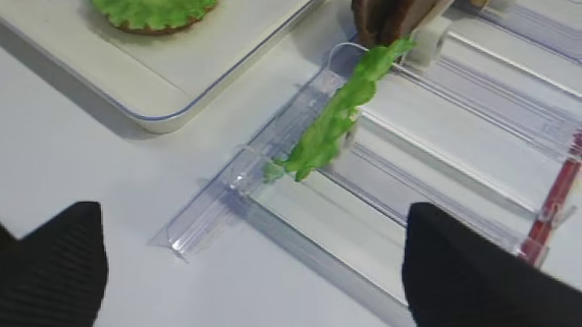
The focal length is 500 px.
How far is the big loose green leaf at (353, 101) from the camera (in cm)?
26.0
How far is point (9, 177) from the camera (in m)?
0.33
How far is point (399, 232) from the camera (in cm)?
30.8
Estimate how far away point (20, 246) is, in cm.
9.3
